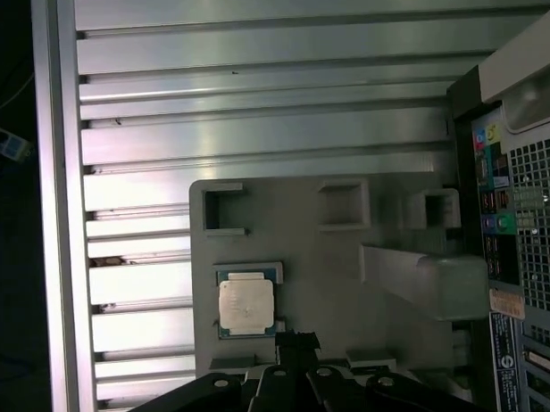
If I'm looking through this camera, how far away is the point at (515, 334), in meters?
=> 0.282m.
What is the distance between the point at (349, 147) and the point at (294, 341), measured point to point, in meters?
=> 0.199m.
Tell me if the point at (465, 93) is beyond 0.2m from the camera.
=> Yes.
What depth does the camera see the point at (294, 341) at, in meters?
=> 0.153m.
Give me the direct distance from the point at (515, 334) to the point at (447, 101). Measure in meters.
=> 0.204m.
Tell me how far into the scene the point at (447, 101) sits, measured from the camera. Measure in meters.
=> 0.311m.
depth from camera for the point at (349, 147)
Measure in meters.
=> 0.309m.
